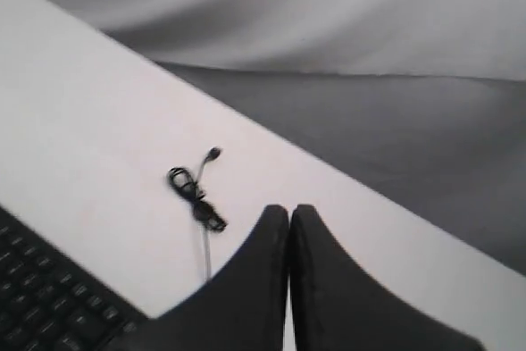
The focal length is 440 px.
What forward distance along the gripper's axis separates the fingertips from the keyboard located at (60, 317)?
That'd be 0.203 m.
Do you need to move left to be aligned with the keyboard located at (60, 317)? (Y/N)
Y
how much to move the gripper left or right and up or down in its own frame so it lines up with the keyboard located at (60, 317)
Move 0.189 m left and 0.203 m down.
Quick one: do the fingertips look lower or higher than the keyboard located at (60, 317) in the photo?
The fingertips are higher in the photo.
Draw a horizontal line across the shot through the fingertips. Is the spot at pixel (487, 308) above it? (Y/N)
N.
